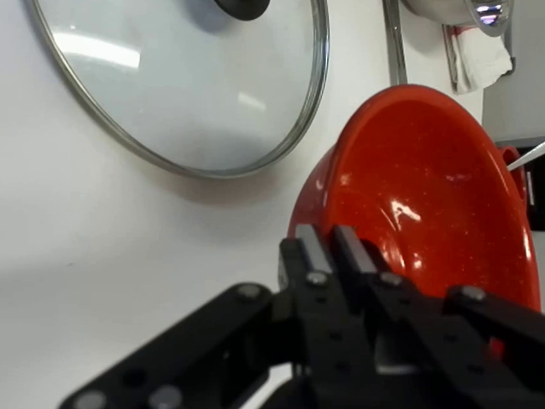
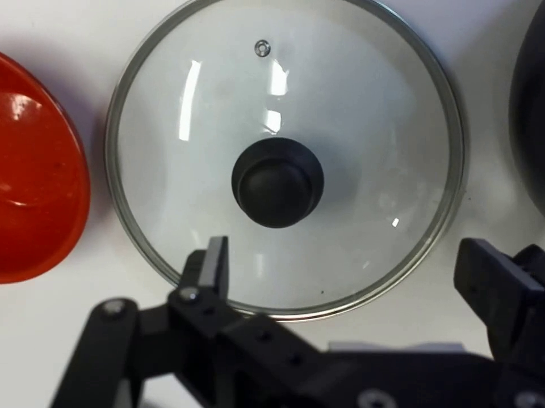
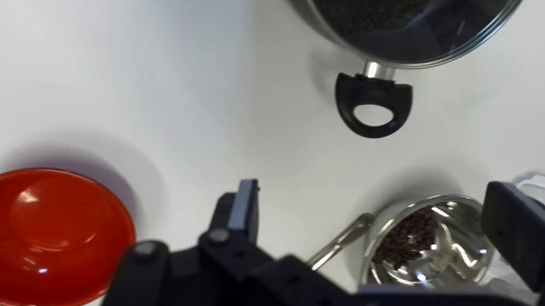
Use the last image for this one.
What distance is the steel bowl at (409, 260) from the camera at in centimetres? 59.2
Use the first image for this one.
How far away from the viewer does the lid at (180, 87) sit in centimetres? 28.9
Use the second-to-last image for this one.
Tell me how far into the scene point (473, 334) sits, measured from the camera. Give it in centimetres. 34.8
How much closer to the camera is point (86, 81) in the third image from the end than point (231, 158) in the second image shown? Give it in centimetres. 5.9
